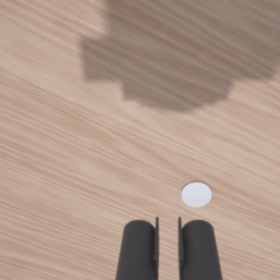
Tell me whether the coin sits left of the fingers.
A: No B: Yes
A
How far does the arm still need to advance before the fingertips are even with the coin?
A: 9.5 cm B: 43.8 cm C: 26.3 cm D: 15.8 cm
A
